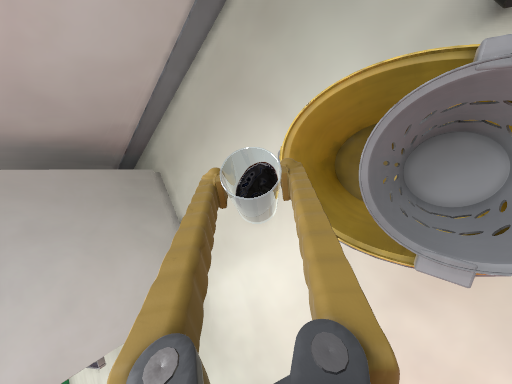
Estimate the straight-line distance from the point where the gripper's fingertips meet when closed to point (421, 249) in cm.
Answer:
22.6

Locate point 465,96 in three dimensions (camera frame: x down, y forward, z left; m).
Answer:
(-0.114, 0.228, -0.251)

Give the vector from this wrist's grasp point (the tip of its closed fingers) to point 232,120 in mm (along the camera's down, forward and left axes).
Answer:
(-277, 544, 92)

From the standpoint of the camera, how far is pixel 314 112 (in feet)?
1.107

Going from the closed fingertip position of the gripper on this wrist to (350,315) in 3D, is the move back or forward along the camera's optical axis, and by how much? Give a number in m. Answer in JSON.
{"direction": "back", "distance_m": 0.172}

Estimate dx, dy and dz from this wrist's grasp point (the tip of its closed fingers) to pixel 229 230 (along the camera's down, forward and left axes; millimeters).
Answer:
(186, 615, 114)

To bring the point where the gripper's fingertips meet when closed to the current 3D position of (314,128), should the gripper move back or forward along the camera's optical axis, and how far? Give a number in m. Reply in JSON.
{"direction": "forward", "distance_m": 0.149}

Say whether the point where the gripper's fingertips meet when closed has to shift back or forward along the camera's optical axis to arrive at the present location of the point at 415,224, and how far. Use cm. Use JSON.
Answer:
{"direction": "forward", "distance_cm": 3.8}

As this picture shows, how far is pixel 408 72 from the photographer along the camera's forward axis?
267 millimetres

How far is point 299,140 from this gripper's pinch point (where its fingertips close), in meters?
0.188

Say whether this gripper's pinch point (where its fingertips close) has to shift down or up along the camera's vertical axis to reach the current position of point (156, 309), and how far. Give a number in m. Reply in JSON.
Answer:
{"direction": "down", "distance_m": 0.059}

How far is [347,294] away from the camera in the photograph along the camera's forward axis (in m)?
0.067

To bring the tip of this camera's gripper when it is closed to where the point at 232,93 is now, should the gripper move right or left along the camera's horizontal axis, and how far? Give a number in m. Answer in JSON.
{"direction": "left", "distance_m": 0.091}

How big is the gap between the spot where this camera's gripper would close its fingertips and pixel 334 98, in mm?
216

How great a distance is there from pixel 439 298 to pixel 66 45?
1327mm

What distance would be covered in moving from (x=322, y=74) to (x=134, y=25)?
2.271ft

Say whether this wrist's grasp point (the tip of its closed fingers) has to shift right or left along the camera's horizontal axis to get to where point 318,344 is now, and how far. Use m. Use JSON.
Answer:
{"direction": "right", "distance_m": 0.020}

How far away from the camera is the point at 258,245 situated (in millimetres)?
758

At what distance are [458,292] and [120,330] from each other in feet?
3.366

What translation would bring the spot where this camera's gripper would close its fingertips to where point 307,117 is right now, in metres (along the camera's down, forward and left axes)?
(-0.118, 0.106, -0.095)
